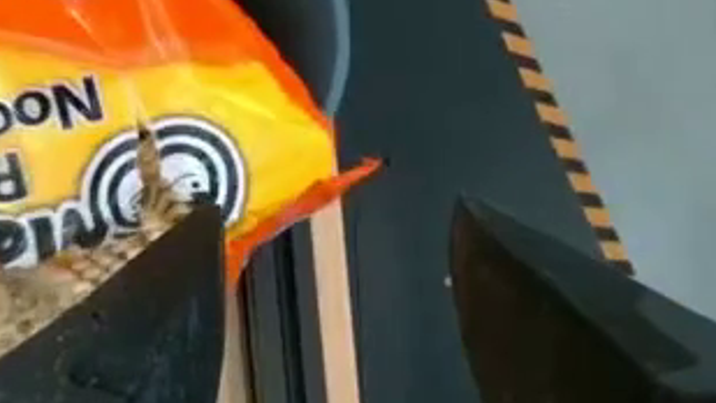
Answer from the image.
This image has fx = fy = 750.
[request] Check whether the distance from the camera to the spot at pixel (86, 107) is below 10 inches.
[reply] yes
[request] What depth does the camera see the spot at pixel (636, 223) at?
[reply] It's roughly 55 inches from the lens.
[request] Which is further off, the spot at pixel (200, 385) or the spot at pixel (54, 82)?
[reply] It's the spot at pixel (54, 82).
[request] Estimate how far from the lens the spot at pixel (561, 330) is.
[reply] 3 inches.
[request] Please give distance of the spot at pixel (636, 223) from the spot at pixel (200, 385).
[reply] Just about 55 inches.
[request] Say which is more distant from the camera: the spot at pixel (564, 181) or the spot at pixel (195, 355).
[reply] the spot at pixel (564, 181)
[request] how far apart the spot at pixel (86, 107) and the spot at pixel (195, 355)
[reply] That's roughly 2 inches.
